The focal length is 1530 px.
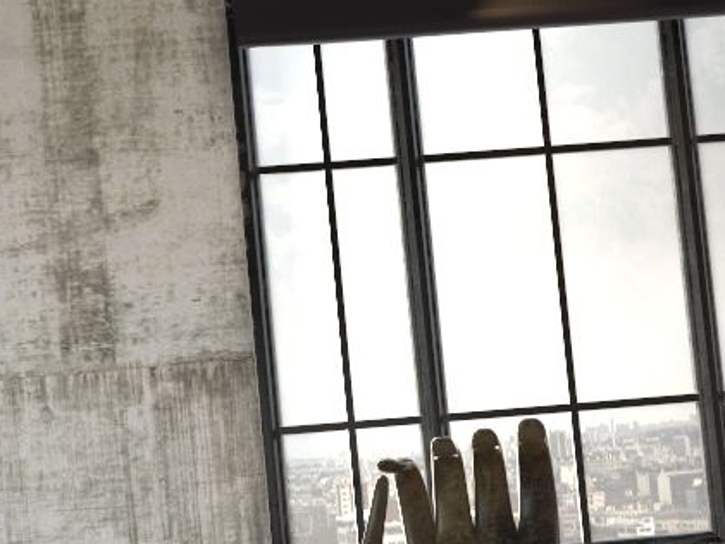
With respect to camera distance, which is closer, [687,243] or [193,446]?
[193,446]

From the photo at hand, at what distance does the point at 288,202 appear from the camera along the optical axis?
6.12 metres

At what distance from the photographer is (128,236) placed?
5887 mm

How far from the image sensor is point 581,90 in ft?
21.0

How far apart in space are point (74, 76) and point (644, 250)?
2.36 meters

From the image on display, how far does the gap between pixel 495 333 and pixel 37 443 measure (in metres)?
1.86

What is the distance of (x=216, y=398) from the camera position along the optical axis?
5.83 meters

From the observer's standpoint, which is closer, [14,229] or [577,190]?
[14,229]

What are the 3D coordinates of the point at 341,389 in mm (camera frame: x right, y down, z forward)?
(-81, 462, 6021)

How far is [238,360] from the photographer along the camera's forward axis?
231 inches

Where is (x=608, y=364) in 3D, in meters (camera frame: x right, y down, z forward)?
(0.97, 0.37, 6.21)

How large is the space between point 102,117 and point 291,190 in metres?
0.80

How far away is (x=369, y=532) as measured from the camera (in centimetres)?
522

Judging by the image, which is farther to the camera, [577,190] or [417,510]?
[577,190]

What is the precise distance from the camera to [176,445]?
5.77 meters

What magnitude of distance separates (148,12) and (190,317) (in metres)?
1.21

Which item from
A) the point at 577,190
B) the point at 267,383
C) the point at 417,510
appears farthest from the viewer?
the point at 577,190

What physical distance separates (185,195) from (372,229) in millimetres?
766

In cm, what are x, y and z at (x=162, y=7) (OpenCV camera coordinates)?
(-79, -103, 607)

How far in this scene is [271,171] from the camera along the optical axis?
612 cm

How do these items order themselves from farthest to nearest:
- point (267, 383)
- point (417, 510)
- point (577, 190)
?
point (577, 190), point (267, 383), point (417, 510)

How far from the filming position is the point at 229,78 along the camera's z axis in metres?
6.06

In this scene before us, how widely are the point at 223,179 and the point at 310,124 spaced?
1.48 feet
